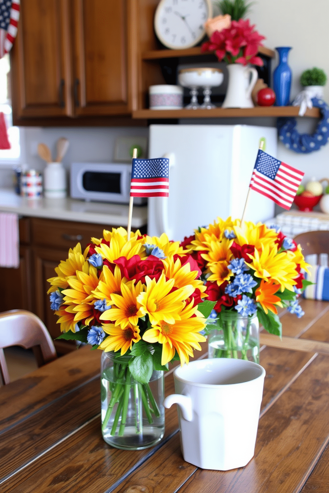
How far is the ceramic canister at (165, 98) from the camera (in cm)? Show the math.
Edges: (149, 96), (182, 96)
Actual span ≈ 17.0 cm
Apparent span = 182 - 149 = 33 px
Focal length ≈ 510 px
Distance = focal length × actual span / apparent span = 510 × 17.0 / 33 = 262.7 cm
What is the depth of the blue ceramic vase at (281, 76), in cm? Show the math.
Edges: (282, 46), (282, 105)
Actual span ≈ 28.2 cm
Apparent span = 105 - 46 = 59 px
Distance = focal length × actual span / apparent span = 510 × 28.2 / 59 = 243.8 cm
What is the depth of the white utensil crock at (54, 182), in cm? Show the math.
Edges: (54, 162), (55, 198)
Actual span ≈ 23.8 cm
Apparent span = √((55 - 54)² + (198 - 162)²) = 36 px
Distance = focal length × actual span / apparent span = 510 × 23.8 / 36 = 337.2 cm
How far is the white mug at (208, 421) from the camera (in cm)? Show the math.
Edges: (214, 358), (214, 469)
Actual span ≈ 15.5 cm
Apparent span = 469 - 358 = 111 px
Distance = focal length × actual span / apparent span = 510 × 15.5 / 111 = 71.2 cm
